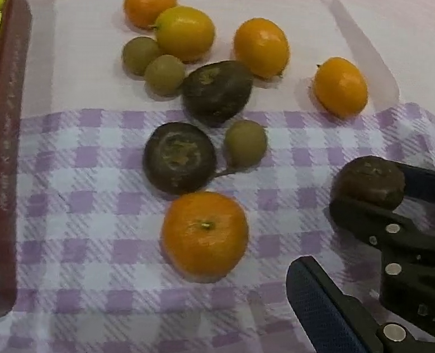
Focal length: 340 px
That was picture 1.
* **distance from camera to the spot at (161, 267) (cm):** 16.6
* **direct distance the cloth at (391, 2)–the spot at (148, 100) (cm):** 29.4
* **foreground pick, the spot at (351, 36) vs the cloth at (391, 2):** spot at (351, 36)
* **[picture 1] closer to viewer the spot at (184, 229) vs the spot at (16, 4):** spot at (184, 229)
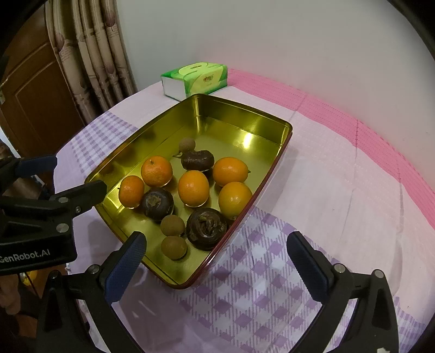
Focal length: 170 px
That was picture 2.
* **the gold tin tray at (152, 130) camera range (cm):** 22.6
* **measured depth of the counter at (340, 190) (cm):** 19.6
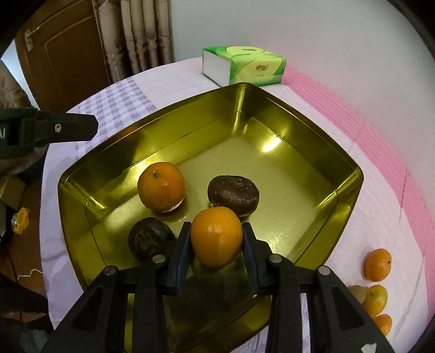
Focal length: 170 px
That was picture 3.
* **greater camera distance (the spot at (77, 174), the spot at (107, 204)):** spot at (107, 204)
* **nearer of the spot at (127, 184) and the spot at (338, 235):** spot at (338, 235)
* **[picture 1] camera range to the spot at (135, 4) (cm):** 20.8
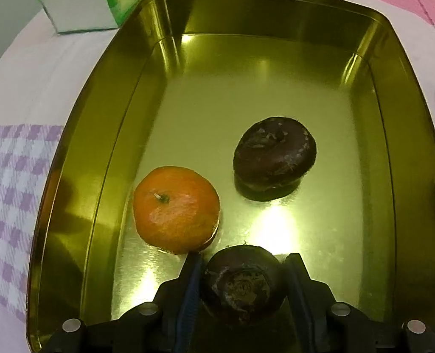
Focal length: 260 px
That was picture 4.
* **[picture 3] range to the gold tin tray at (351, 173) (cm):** 12.7
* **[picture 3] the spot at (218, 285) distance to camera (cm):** 11.3
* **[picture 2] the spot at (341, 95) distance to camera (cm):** 30.1
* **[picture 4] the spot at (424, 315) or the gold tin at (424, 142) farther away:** gold tin at (424, 142)
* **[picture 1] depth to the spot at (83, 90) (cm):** 19.9
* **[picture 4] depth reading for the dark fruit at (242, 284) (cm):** 9.8
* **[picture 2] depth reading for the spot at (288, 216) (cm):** 18.0
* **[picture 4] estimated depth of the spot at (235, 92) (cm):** 16.5
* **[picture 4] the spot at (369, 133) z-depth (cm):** 14.8
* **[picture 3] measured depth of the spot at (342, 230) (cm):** 8.7
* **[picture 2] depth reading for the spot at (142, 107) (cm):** 33.6
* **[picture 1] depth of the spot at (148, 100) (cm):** 20.4
